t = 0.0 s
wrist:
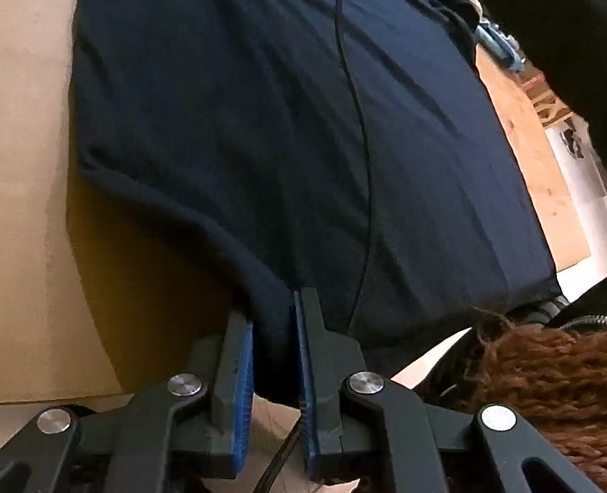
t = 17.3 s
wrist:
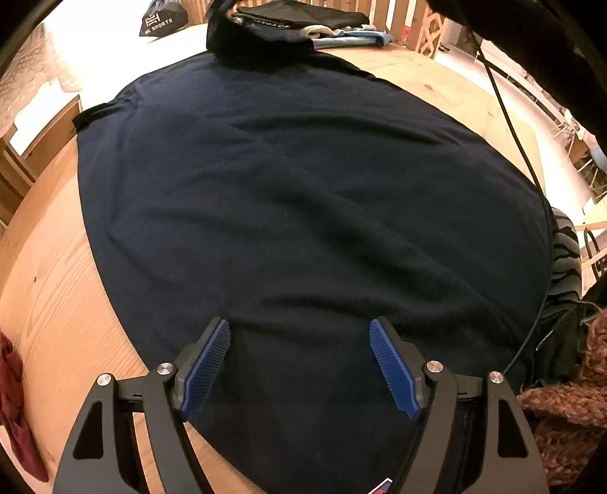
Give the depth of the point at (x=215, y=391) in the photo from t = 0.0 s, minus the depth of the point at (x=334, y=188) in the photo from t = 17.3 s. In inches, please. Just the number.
-2.6
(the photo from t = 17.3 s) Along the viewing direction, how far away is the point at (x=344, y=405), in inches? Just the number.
4.1
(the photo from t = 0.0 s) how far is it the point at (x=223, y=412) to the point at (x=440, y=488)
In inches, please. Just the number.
1.7
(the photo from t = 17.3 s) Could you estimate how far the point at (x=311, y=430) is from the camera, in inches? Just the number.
3.8
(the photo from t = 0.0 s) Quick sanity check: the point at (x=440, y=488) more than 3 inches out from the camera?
No
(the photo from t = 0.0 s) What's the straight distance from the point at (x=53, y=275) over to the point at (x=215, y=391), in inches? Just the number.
4.1
